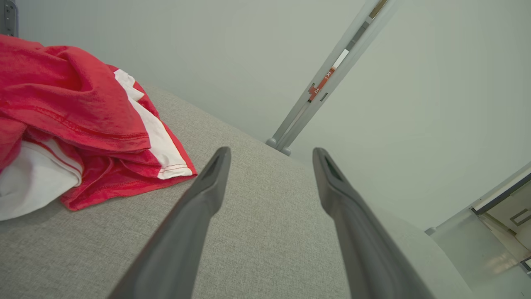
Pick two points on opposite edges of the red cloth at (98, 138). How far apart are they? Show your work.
True size ≈ 13.6 cm
Edge pixels: (98, 60), (98, 203)
Size in pixels = 203 − 60 = 143 px
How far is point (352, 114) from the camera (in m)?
0.733
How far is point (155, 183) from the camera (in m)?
0.242
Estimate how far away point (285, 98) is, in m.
0.731
